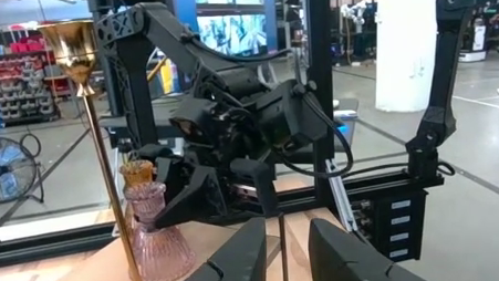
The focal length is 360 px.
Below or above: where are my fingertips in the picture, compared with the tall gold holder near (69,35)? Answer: In the picture, the fingertips are below the tall gold holder near (69,35).
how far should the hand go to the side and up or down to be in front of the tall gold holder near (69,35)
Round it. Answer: Slide 0.13 m left and 0.06 m up.
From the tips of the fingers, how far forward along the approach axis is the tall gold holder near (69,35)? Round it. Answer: Roughly 0.14 m ahead of the tips.
